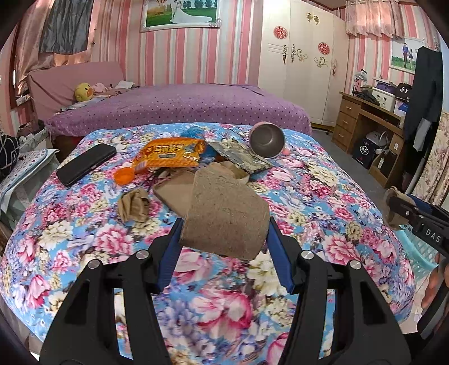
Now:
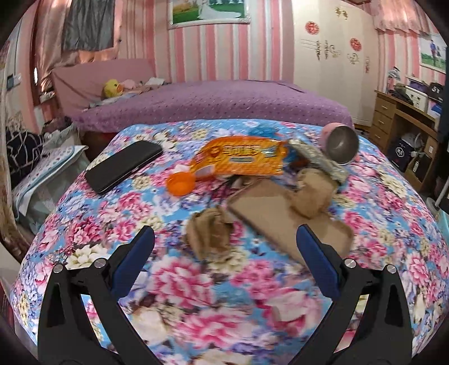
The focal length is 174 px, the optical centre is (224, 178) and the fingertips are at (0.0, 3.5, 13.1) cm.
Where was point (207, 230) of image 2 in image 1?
[128, 203]
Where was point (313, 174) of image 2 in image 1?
[216, 164]
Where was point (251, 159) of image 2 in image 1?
[174, 155]
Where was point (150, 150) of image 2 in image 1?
[107, 151]
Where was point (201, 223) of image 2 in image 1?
[125, 198]
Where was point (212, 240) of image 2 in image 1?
[132, 210]
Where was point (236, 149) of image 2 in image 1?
[164, 148]
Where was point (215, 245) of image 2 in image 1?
[135, 214]
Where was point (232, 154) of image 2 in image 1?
[161, 152]
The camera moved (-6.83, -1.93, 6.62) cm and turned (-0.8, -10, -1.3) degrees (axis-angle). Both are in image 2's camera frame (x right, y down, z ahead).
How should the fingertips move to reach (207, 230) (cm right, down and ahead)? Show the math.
Same point in image 1: (128, 203)
Lens distortion: too large to triangulate
Estimated depth ≈ 14.2 cm
Right of the camera ≈ -1.4 cm
Down from the camera ≈ 4.4 cm
From the fingertips = (right, down, depth) − fingertips = (-1.4, 4.4, 14.2) − (0.0, 3.5, 13.1) = (-1.4, 0.9, 1.1) cm
Between the fingers? maybe
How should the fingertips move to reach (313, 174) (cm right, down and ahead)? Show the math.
Same point in image 1: (216, 164)
Lens distortion: too large to triangulate
Estimated depth ≈ 17.7 cm
Right of the camera ≈ 10.0 cm
Down from the camera ≈ -0.5 cm
From the fingertips = (right, down, depth) − fingertips = (10.0, -0.5, 17.7) − (0.0, 3.5, 13.1) = (10.0, -4.0, 4.6) cm
Between the fingers? no
